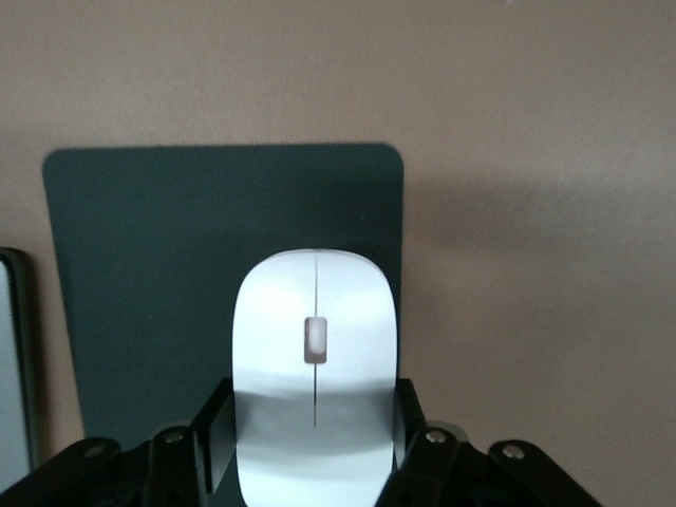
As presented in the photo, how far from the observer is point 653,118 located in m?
0.18

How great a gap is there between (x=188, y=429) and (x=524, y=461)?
93mm

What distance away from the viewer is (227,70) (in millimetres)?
173

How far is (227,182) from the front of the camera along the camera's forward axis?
0.597 feet

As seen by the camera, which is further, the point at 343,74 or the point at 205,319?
the point at 205,319

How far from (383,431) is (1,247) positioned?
189mm

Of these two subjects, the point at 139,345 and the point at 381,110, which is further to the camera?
the point at 139,345

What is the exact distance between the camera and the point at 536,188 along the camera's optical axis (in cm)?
18.2

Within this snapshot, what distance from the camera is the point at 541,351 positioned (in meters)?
0.20

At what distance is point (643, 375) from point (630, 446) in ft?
0.13

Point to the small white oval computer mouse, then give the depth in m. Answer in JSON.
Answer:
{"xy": [315, 369], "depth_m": 0.134}

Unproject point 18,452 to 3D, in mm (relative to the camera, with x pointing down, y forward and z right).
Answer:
(96, 200, -159)

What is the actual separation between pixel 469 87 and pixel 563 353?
5.23 inches

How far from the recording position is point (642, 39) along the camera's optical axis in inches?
6.69

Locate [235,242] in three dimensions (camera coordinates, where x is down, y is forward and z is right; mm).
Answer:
(-7, 187, -49)

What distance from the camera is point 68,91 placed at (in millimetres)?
175

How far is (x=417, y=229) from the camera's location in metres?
0.19
